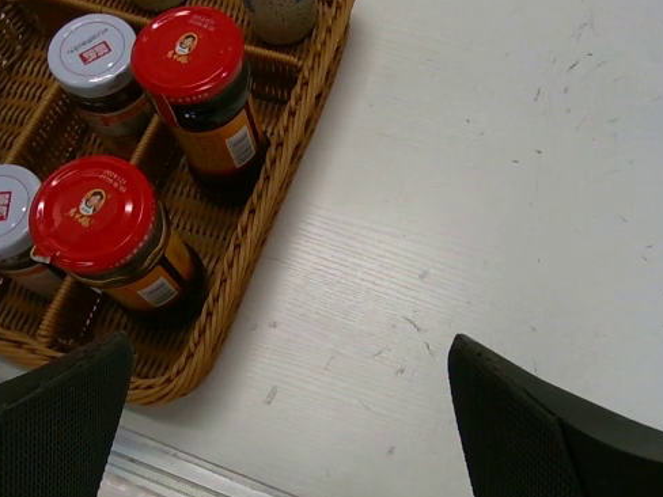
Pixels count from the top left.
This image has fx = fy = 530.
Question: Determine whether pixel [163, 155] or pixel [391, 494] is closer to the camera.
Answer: pixel [391, 494]

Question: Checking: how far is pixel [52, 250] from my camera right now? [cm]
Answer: 25.8 centimeters

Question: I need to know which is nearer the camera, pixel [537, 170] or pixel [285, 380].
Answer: pixel [285, 380]

